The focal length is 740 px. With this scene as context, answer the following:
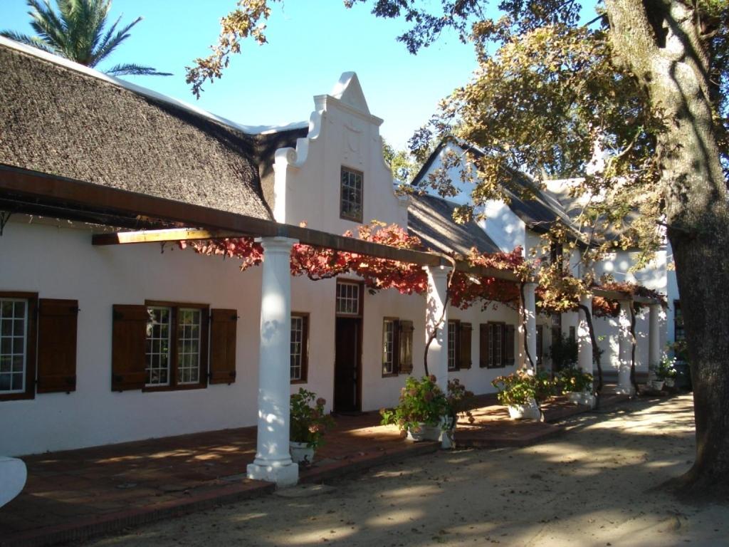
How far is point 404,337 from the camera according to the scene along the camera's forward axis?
15945mm

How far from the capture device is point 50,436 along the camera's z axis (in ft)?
30.6

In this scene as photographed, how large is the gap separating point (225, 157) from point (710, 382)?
821 centimetres

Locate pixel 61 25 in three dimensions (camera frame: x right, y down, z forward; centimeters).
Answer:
(-919, -753, 2256)

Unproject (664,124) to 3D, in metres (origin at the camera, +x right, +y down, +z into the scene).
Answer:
(3.40, -1.69, 8.43)

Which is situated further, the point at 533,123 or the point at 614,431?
the point at 614,431

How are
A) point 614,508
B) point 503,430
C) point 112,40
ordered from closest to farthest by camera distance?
1. point 614,508
2. point 503,430
3. point 112,40

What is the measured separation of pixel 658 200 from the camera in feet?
30.8

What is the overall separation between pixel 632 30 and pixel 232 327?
23.3 feet

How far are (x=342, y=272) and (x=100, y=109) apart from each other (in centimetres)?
443

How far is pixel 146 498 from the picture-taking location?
7172 mm

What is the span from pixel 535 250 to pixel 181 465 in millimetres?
6577

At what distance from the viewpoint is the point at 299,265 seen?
37.4ft

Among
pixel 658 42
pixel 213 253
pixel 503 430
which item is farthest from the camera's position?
pixel 503 430

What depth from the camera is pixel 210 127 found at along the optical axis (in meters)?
13.0

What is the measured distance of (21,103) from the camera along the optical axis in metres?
9.71

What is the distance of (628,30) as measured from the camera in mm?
8648

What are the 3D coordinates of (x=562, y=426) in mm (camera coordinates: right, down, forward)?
(3741, 2905, 14086)

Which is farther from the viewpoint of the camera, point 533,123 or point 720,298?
point 533,123

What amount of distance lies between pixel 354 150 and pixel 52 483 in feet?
28.2

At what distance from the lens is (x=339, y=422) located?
1316 cm

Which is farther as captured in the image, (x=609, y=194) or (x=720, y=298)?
(x=609, y=194)

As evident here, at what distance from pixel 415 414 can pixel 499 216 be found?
12491 mm
